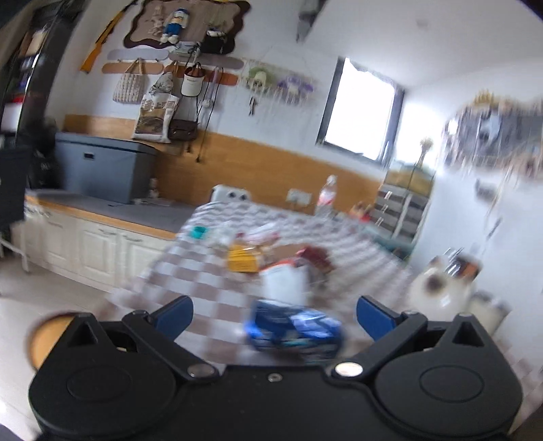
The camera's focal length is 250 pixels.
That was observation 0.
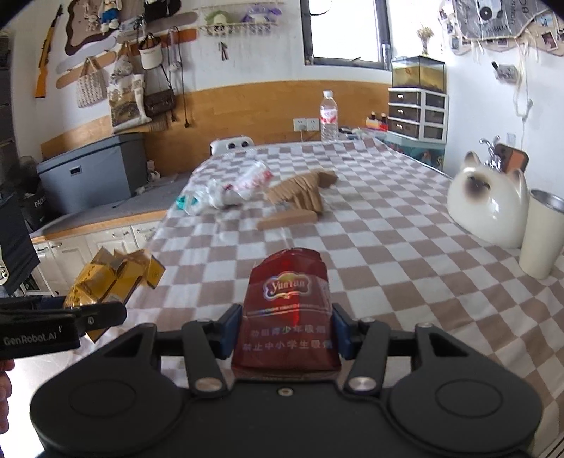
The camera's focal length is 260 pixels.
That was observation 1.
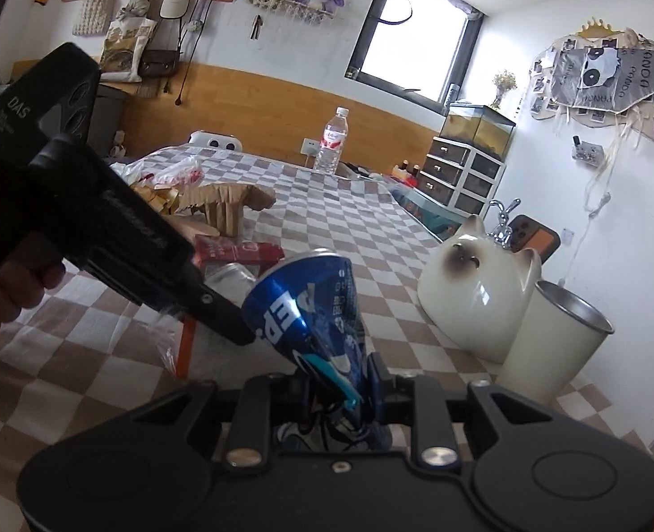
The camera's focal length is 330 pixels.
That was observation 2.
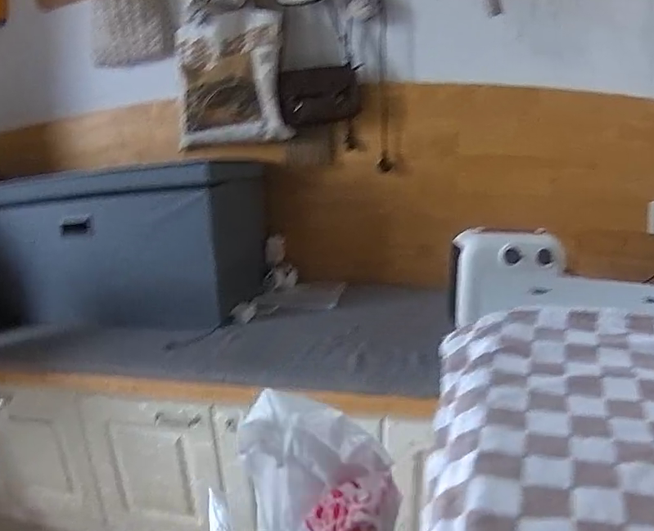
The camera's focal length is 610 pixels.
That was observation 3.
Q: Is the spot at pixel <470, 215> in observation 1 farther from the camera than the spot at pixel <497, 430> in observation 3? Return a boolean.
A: false
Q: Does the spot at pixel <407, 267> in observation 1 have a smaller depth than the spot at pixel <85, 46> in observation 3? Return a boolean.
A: true
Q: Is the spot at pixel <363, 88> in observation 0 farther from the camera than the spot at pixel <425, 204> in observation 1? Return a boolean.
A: true
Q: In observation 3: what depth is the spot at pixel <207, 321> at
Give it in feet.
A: 4.4 ft
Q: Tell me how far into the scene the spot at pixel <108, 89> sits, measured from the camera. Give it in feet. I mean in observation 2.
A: 3.6 ft
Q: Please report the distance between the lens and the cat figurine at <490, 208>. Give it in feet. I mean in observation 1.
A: 1.0 ft
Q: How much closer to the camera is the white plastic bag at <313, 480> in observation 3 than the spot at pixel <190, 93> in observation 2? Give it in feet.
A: 4.2 ft
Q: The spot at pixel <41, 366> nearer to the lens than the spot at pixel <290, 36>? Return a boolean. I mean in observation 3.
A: true
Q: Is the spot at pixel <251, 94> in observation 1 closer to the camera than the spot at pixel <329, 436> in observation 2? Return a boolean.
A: false
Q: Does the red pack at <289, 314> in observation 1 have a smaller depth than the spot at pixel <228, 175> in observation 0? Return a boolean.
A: true
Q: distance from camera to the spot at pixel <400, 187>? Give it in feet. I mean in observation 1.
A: 1.7 ft
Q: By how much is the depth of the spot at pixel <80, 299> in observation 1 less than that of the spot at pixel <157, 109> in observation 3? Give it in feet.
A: 4.9 ft
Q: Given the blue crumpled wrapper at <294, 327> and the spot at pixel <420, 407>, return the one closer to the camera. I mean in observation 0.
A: the spot at pixel <420, 407>
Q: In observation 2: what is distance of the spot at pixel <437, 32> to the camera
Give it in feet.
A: 4.9 ft
